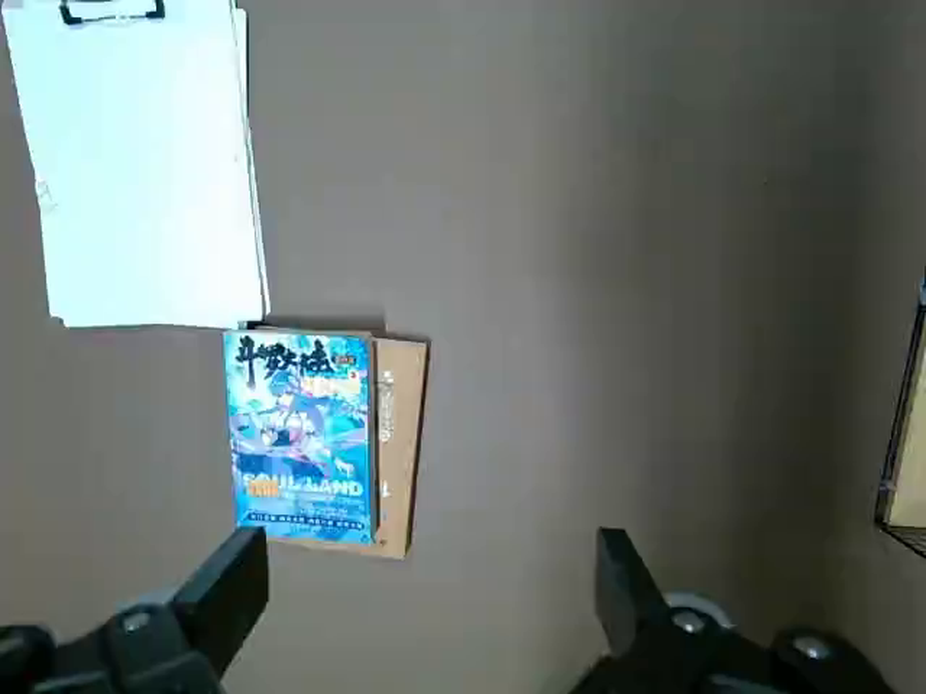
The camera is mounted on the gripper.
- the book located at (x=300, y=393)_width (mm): 147
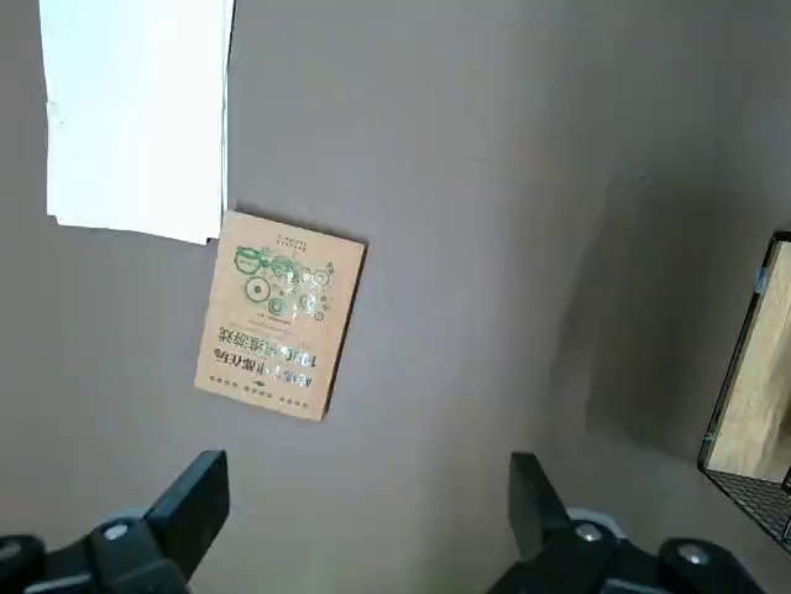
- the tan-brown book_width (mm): 173
